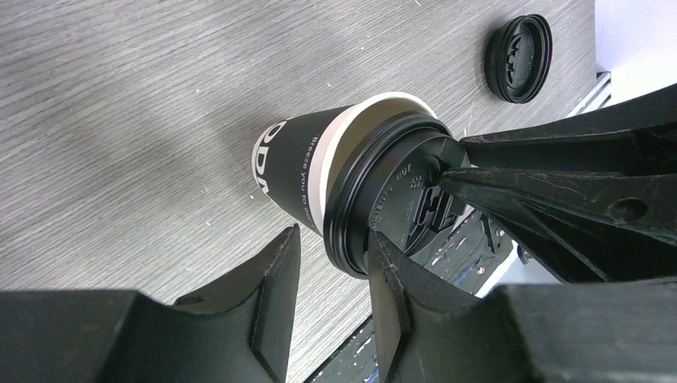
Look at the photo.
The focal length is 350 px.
(1) In which direction and by how much should the end effector translate sideways to align with the black lid at <518, 57> (m)?
Solution: right: 0.20
(2) How far in front of the end effector tip, along its axis, is the black lid at <518, 57> (m)? Number only.
Solution: 0.28
